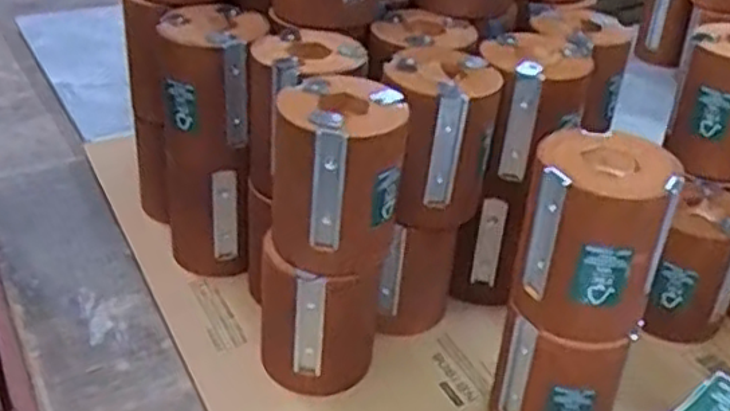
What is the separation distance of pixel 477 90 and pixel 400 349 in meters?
0.198

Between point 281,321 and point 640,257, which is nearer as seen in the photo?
point 640,257

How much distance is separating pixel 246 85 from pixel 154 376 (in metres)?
0.220

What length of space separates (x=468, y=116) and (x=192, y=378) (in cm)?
27.0

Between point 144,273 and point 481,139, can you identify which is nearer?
point 481,139

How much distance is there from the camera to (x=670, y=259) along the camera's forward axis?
0.592 meters

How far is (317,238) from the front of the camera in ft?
1.629

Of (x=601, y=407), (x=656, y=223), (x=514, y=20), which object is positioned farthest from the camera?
(x=514, y=20)

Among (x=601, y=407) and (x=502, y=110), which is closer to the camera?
(x=601, y=407)

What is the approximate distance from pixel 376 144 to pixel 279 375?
185mm

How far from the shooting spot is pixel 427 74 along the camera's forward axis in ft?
1.777

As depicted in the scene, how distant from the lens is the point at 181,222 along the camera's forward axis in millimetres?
670

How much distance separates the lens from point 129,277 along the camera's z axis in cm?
67.2

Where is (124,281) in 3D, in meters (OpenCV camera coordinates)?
(-0.201, 0.063, 0.668)

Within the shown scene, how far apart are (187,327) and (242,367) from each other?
7.6 centimetres

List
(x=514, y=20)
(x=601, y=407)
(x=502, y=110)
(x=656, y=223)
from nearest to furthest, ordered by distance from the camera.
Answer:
(x=656, y=223), (x=601, y=407), (x=502, y=110), (x=514, y=20)

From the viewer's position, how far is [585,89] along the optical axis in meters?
0.571

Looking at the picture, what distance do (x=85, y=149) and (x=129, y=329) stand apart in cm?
29.1

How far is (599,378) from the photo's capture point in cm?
48.8

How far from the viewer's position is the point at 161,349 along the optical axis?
0.603 m

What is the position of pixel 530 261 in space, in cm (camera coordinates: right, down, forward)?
(9.8, 3.3, 47.7)

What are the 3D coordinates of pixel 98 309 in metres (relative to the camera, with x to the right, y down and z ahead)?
(-0.211, 0.082, 0.635)

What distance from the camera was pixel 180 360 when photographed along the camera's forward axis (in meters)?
0.594
